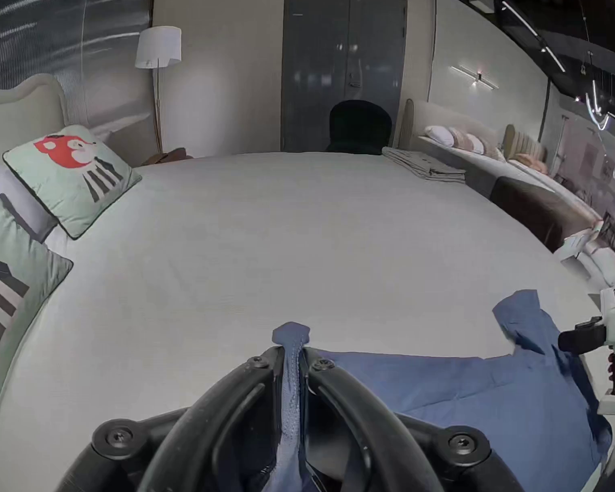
<question>Which sits closer to the camera, the spot at (380, 115) or the spot at (256, 106), in this frame?</question>
<answer>spot at (380, 115)</answer>
<question>Is the separation between the spot at (244, 350) and the camera under 0.44 m? Yes or no?</question>
<answer>yes</answer>
<question>How far away from the viewer does the spot at (311, 125) sit in m?</question>
<answer>2.40</answer>
<question>Estimate how far from the lens the spot at (211, 349) is. Use m.</question>
<answer>0.25</answer>
<question>Seen from the camera, which is farther off, the spot at (213, 200) or the spot at (458, 136)?</question>
<answer>spot at (458, 136)</answer>
